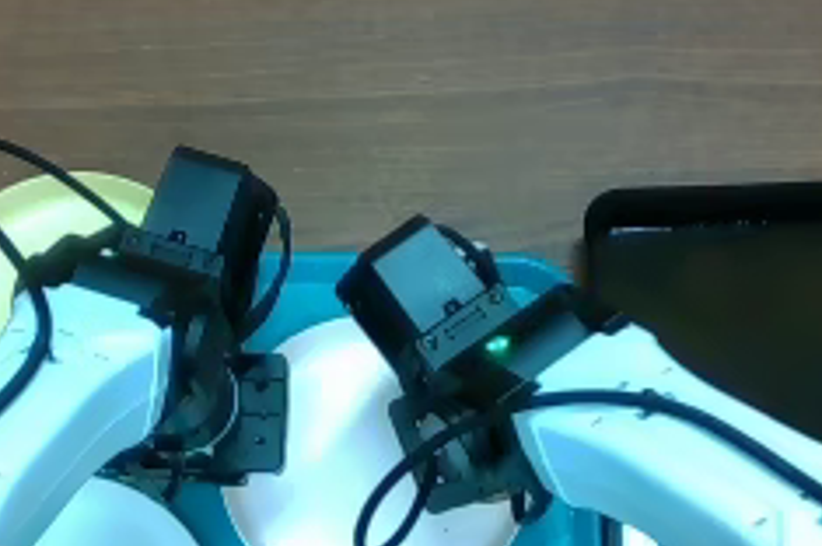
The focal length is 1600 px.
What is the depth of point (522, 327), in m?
0.670
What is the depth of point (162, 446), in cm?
79.0
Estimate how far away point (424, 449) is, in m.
0.842
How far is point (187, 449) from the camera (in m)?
0.800
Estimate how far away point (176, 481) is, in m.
0.840
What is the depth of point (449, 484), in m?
0.840
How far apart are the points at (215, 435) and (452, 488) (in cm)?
13.1
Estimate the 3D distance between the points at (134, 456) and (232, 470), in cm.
5.3
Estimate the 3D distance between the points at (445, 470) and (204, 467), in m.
0.127
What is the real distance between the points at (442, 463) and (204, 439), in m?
0.130
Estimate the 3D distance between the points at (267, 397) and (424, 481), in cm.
9.4
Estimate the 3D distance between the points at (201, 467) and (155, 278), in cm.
18.6
